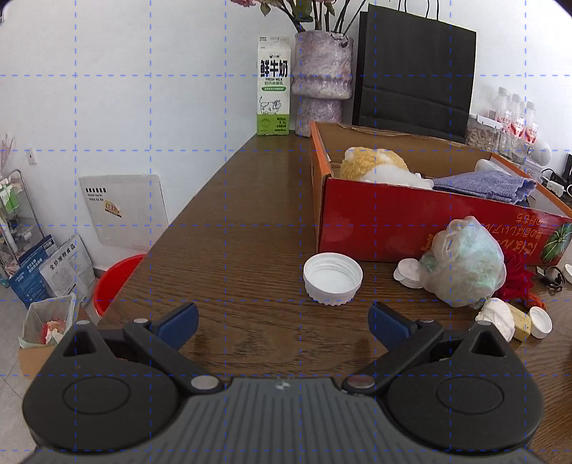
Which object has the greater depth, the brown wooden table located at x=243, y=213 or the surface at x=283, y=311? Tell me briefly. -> The brown wooden table located at x=243, y=213, by depth.
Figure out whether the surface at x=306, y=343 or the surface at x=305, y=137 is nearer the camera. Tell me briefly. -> The surface at x=306, y=343.
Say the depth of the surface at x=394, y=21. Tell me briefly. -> Roughly 38.0 centimetres from the viewpoint.
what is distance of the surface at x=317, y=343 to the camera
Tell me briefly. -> Estimated at 15.2 centimetres.
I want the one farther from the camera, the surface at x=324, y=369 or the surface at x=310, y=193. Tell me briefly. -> The surface at x=310, y=193, by depth.
